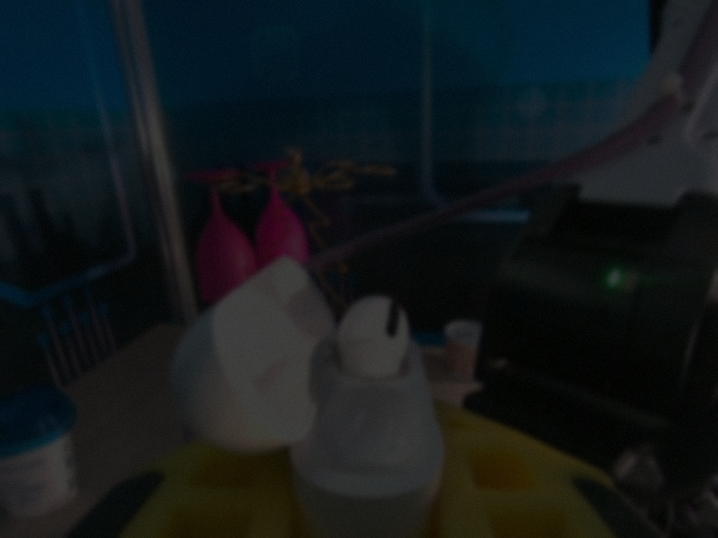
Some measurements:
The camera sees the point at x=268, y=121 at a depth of twenty-nine inches.
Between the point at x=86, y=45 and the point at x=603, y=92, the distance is thirty-one inches.
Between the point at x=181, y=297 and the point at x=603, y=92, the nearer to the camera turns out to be the point at x=603, y=92.
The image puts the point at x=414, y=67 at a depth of twenty-six inches.
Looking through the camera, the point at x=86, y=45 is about twenty-seven inches away.
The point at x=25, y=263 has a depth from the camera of twenty-four inches.
